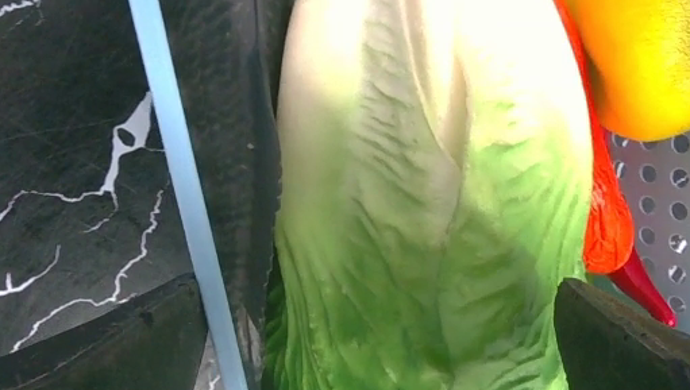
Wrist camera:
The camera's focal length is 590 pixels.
**Please estimate how far the spot at pixel (111, 143) lies from the spot at pixel (50, 147). Give it in centimetres.**
around 1.9 cm

**Distance of the spot at pixel (135, 207) relative to the spot at pixel (482, 134) (centimetres)?**
around 14.2 cm

**Estimate the camera's range to the spot at pixel (482, 134). Give it in centimetres.**
around 13.0 cm

**Is the spot at pixel (135, 207) or the spot at pixel (336, 221) the nearer one?**
the spot at pixel (336, 221)

**please estimate depth for the spot at pixel (509, 151)
Give it in centimetres.**
around 13.3 cm

**Say the depth of the spot at pixel (259, 149). Give it in centimetres.**
around 13.7 cm

**Estimate the distance from the camera to the spot at pixel (111, 143). Give it in centimetres.**
around 21.5 cm

**Need depth of the spot at pixel (50, 147) from the camera. Give it in centimetres.**
around 20.8 cm

